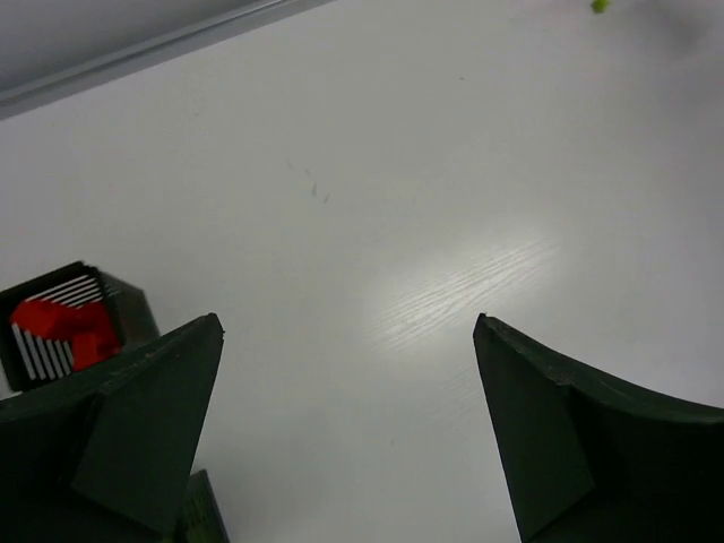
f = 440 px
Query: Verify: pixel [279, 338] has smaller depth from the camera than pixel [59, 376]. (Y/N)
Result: N
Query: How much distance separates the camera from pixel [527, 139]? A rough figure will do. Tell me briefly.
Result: Approximately 20 inches.
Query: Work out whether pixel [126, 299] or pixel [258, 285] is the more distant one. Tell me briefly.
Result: Pixel [258, 285], I'd say.
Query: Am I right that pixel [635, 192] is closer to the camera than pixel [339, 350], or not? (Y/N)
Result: N
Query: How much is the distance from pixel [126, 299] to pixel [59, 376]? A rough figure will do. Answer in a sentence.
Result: They're about 3 inches apart.
